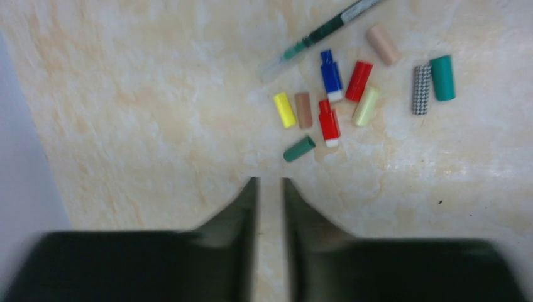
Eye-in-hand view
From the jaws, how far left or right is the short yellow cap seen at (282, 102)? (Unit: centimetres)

Right: 1.0 centimeters

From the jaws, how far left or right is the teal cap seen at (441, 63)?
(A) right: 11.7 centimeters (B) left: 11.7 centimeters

A

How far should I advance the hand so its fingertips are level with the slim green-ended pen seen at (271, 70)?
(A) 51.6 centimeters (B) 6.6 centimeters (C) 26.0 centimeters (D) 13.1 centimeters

D

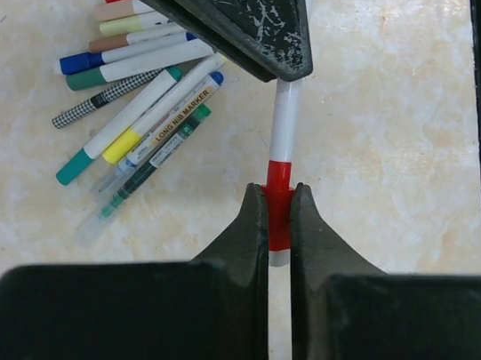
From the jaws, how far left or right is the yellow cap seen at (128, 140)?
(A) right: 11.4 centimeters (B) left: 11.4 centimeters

B

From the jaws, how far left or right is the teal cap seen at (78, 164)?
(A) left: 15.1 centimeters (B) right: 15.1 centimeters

A

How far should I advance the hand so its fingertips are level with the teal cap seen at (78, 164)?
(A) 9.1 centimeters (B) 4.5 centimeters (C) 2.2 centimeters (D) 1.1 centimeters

A

